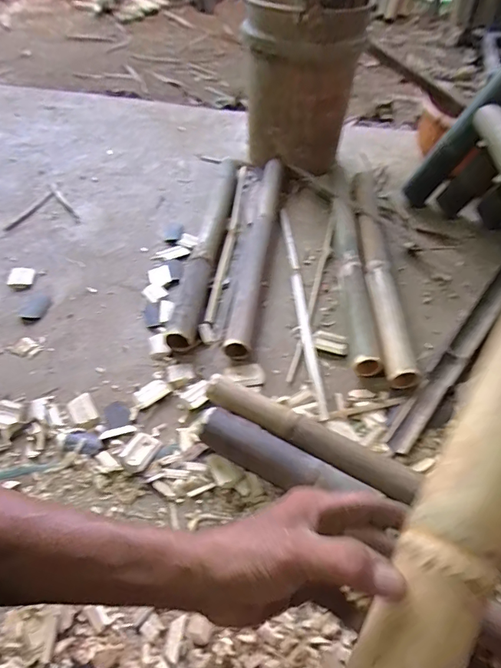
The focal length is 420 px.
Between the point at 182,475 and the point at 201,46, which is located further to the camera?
the point at 201,46

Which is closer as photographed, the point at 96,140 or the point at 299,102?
the point at 299,102

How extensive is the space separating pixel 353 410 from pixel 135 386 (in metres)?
0.362

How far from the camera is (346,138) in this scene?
1.366 m

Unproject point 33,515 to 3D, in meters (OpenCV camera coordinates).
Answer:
(-0.149, 0.125, 0.283)

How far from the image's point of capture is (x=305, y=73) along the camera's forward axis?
0.954m

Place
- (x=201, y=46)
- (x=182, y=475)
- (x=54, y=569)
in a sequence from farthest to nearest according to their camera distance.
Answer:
(x=201, y=46) → (x=182, y=475) → (x=54, y=569)

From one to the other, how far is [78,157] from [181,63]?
3.820ft

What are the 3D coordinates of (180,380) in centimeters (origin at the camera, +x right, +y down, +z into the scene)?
(-11.9, 8.0, 71.4)

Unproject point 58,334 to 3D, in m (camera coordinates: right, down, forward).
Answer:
(-0.355, 0.003, 0.781)

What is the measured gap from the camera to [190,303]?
771 millimetres

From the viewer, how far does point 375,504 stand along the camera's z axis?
30.8 cm

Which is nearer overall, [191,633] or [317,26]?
[191,633]

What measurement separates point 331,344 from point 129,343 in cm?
36.9

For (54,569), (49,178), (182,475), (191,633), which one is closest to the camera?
(54,569)

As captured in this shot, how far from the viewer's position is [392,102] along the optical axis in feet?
6.096

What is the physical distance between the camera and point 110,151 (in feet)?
3.993

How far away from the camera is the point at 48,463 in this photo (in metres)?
0.611

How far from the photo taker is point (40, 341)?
767 millimetres

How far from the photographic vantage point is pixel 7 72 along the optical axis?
204.7 centimetres

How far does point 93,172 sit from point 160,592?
1.112 metres

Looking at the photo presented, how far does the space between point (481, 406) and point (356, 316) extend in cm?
49.1

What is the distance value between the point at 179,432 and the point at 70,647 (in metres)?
0.293
